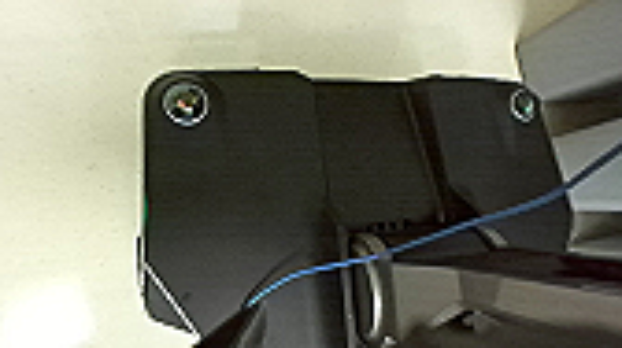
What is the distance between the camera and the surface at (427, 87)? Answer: Approximately 536 mm
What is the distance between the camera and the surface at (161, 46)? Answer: Approximately 715 mm
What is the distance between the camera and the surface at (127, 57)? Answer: Approximately 695 mm
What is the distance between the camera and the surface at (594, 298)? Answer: Approximately 184 mm
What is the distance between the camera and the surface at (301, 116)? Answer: Approximately 463 mm
